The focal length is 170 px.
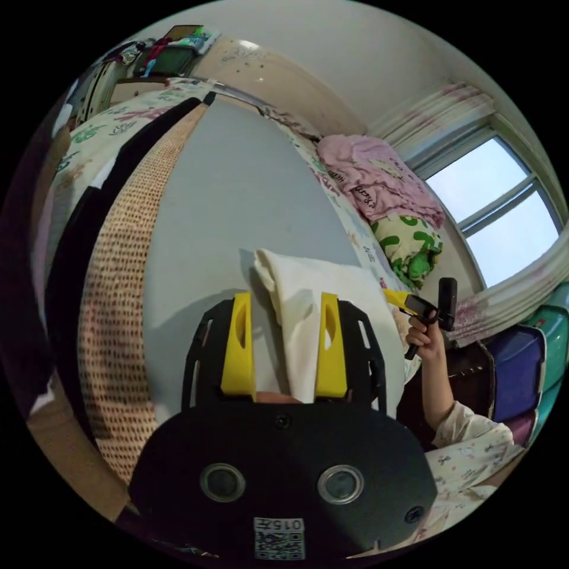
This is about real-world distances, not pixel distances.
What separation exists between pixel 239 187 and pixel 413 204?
1225mm

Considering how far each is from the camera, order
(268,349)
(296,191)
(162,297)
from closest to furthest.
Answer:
(162,297) → (268,349) → (296,191)

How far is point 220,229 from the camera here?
24.1cm

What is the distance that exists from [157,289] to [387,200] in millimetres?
1206

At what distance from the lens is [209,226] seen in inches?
9.07

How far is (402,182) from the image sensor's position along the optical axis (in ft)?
2.924

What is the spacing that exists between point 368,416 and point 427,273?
5.353ft

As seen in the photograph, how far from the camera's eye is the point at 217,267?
0.702 feet

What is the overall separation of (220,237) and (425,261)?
1511mm

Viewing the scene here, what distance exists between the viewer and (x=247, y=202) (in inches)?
12.03

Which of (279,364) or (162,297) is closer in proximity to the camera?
(162,297)

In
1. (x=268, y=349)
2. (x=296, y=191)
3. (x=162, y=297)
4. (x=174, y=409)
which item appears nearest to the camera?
(x=174, y=409)

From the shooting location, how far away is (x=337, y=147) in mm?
997

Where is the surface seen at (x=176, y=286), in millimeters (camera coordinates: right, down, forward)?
(-130, -4, 171)

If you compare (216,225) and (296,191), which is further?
(296,191)

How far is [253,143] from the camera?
470mm

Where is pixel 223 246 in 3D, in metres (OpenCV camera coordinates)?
(-0.094, -0.064, 0.233)

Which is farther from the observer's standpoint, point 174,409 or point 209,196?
point 209,196

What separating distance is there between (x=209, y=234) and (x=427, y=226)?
1351 mm

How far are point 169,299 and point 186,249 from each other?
0.073 m

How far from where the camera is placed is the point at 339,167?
3.043 feet

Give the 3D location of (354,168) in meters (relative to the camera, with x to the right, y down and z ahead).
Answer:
(0.452, -0.808, 0.880)

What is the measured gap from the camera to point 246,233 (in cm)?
27.0
